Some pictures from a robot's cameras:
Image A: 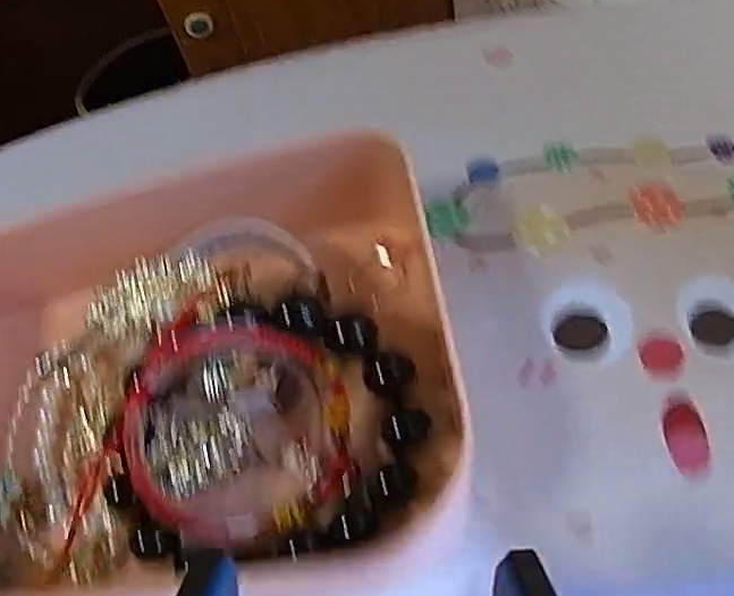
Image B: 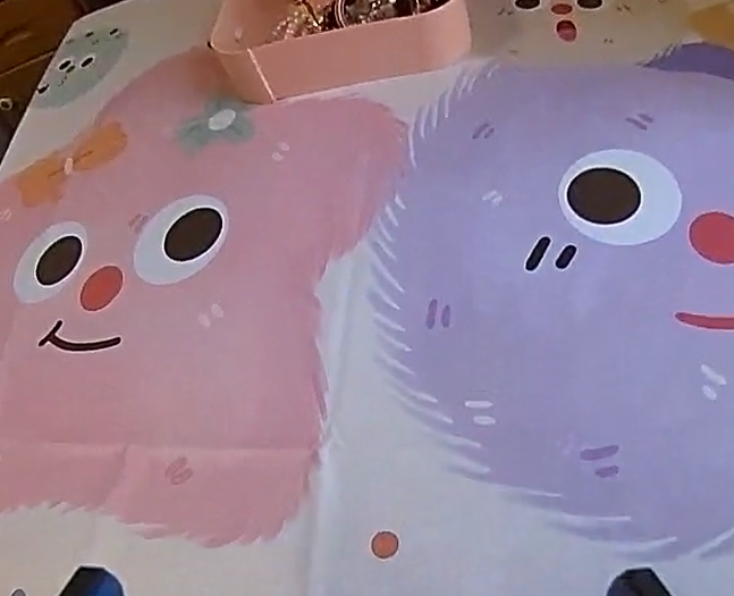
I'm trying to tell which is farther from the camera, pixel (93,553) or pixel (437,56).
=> pixel (437,56)
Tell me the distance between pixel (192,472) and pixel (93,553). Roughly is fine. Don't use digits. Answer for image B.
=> seven centimetres
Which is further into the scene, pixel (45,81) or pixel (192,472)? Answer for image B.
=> pixel (45,81)
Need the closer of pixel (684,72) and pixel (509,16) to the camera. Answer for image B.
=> pixel (684,72)
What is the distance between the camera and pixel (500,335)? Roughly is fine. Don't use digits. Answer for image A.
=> twenty-one centimetres
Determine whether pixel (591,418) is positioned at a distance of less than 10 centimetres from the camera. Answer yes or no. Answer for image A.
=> no
